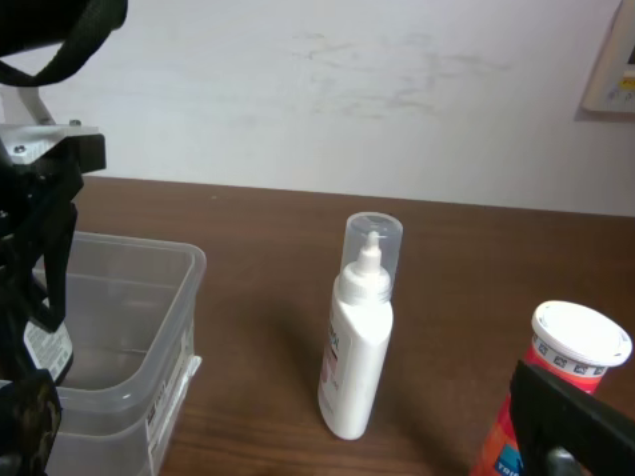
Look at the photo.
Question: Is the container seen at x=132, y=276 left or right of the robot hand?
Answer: left

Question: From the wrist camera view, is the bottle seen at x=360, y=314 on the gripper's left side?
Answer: no

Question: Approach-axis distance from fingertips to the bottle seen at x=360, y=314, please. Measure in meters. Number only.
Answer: 0.125

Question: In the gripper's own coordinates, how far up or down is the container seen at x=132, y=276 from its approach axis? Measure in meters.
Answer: 0.080 down

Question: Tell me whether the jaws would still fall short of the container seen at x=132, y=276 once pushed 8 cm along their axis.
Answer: yes

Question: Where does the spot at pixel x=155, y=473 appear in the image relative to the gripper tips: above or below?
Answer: below

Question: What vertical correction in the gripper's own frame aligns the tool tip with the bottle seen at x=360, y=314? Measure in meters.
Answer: 0.066 down

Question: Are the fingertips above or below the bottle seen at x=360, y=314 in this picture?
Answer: below

